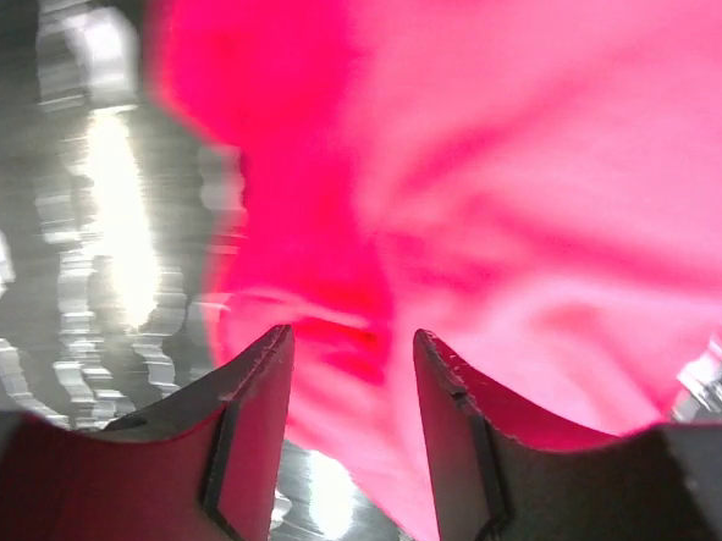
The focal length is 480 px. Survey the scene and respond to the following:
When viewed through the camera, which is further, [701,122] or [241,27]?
[701,122]

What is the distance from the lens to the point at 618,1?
7.65 inches

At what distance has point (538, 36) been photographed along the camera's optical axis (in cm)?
19.2

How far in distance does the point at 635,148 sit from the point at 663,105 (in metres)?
0.021

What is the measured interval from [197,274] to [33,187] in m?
0.065

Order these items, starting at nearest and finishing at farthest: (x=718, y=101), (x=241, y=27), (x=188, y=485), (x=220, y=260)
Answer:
(x=188, y=485)
(x=241, y=27)
(x=220, y=260)
(x=718, y=101)

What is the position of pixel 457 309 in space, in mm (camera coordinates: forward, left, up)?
(237, -48, -19)

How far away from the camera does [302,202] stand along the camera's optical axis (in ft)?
0.644

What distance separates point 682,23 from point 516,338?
161mm

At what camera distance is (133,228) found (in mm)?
185

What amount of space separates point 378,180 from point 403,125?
0.95 inches

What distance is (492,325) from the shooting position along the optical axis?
0.247m

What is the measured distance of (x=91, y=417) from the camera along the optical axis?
0.213 meters

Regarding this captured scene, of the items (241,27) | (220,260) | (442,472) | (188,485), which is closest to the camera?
(188,485)

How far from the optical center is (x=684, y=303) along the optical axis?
275 mm

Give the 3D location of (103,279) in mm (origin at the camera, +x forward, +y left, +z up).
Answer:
(189, 103, -3)

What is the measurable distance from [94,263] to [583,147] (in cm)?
21.6

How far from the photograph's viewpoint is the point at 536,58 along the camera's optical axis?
0.642 feet

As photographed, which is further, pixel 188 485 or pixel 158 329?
pixel 158 329

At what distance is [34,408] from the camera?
205mm

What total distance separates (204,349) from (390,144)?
12.1 cm

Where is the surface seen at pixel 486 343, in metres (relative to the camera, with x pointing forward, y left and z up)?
(0.251, -0.066, -0.039)

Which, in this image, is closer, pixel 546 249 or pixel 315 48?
pixel 315 48
